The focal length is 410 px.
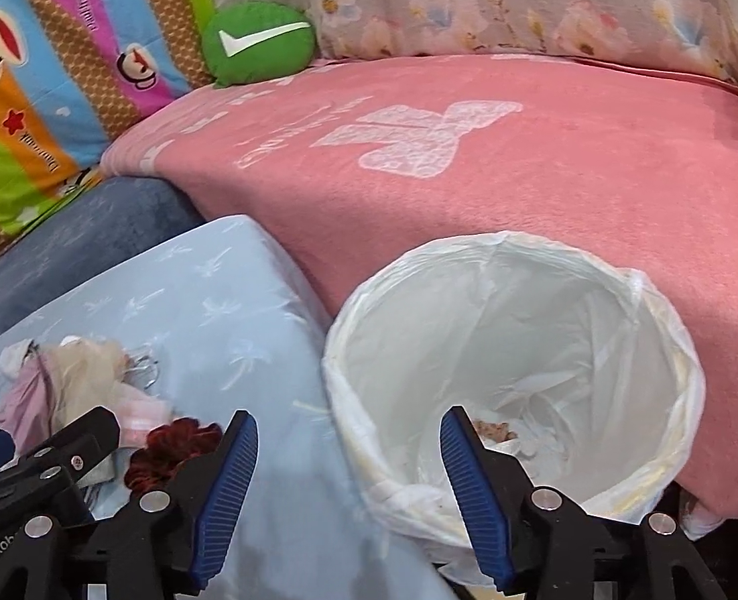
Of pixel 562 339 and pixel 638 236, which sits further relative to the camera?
pixel 562 339

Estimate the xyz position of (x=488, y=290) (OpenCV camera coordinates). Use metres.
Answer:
(0.107, -0.009, 0.364)

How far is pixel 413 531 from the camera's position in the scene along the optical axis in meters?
0.190

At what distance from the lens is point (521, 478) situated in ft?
0.283

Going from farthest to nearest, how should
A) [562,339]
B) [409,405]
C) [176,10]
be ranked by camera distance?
[176,10], [409,405], [562,339]

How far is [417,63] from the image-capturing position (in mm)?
836

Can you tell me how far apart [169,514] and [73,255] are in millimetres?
804

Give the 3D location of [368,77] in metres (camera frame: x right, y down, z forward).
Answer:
(0.003, -0.487, 0.817)

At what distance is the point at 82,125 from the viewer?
2.773ft

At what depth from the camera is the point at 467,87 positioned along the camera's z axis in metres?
0.637

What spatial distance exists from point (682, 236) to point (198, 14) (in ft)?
4.489

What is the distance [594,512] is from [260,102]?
93.6cm

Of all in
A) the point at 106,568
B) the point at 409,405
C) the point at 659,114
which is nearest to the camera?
the point at 106,568

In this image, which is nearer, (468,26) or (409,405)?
(409,405)

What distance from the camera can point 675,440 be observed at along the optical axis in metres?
0.178

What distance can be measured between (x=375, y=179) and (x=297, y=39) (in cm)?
95.7

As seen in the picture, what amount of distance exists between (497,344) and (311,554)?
27.8 cm

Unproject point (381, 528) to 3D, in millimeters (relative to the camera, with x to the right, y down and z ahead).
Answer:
(8, 124, 203)

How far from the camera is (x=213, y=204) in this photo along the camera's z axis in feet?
2.202

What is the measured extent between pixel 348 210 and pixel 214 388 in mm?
241

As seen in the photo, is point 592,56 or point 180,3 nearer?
point 592,56

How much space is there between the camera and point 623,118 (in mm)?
460

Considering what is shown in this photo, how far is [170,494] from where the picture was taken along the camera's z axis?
77 millimetres
